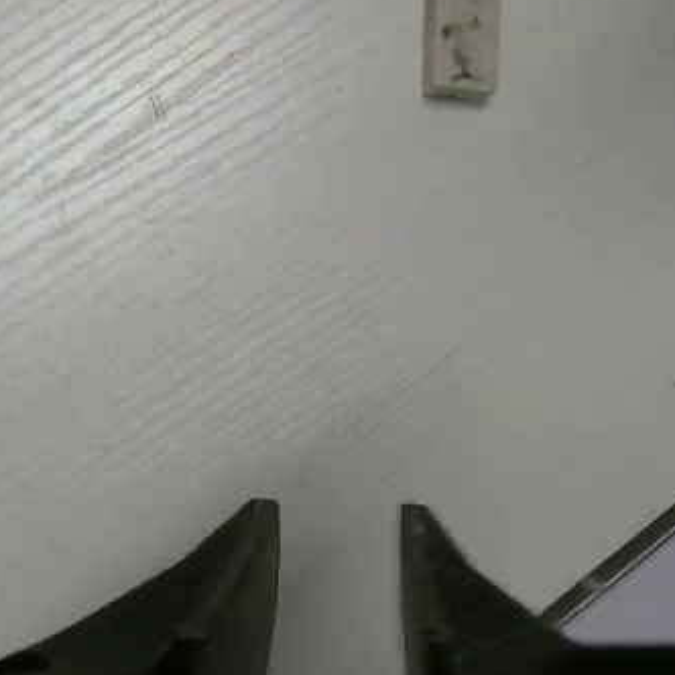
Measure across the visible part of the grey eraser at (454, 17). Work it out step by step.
Physical size ≈ 2.3 cm
Opposite edges: (423, 17), (499, 19)
Size in pixels = √((499 - 423)² + (19 - 17)²) = 76 px
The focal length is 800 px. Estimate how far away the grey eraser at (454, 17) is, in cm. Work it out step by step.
Depth = focal length · physical size / size in pixels = 800 · 2.3 / 76 = 24.2 cm
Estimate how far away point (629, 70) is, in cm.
26.1
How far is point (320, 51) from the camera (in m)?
0.235
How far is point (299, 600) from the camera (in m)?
0.253
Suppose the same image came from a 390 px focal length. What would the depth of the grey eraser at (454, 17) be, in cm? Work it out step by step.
Depth = focal length · physical size / size in pixels = 390 · 2.3 / 76 = 11.8 cm
